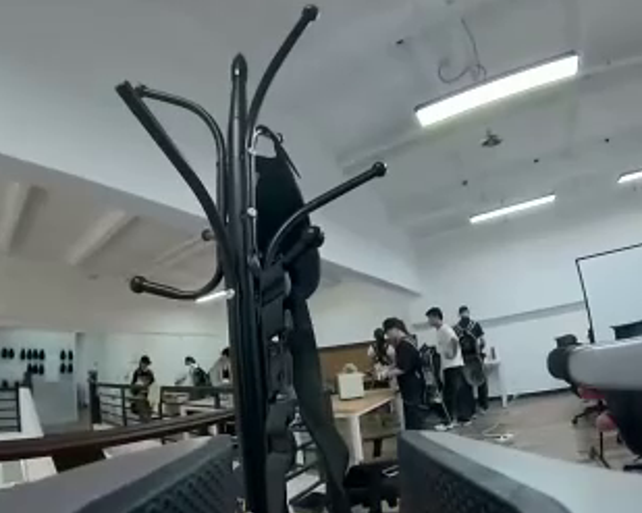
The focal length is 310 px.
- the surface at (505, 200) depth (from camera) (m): 4.85
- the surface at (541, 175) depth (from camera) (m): 4.22
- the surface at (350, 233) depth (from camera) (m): 3.59
